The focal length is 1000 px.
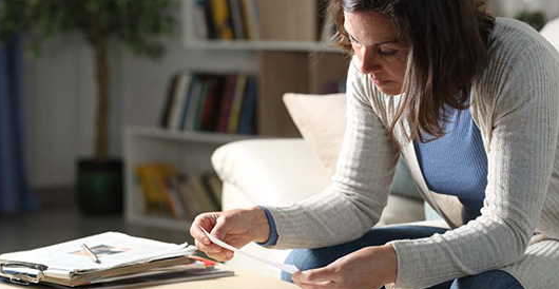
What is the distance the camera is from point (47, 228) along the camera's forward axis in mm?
4234

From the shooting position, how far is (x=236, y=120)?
4.18 m

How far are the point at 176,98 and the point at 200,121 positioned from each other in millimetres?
168

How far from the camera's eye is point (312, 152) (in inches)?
97.1

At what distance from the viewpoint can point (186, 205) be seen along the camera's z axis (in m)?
4.30

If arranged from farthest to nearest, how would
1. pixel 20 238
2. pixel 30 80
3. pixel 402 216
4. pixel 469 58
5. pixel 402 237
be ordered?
pixel 30 80 > pixel 20 238 > pixel 402 216 > pixel 402 237 > pixel 469 58

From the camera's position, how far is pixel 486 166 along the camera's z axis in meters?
1.60

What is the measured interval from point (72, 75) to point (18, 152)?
502 millimetres

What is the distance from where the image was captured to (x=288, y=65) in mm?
4173

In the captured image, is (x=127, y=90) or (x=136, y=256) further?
(x=127, y=90)

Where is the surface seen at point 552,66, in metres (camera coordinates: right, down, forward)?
(0.40, -0.11, 1.45)

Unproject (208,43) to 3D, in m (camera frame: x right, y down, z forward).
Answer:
(-0.30, -0.43, 4.21)

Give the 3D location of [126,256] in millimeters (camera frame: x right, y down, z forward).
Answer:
(-243, 178, 1585)

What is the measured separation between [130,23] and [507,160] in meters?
3.20

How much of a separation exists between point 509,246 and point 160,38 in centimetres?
350

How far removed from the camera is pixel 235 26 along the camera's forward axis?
4.19m

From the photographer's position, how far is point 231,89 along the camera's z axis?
13.8 feet

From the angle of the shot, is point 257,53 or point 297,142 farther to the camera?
point 257,53

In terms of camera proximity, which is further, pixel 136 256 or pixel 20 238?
pixel 20 238

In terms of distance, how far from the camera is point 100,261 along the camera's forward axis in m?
1.56

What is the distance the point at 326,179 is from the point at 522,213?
3.10 feet

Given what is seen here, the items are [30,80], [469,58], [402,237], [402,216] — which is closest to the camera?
[469,58]

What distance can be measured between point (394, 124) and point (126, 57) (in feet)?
11.5
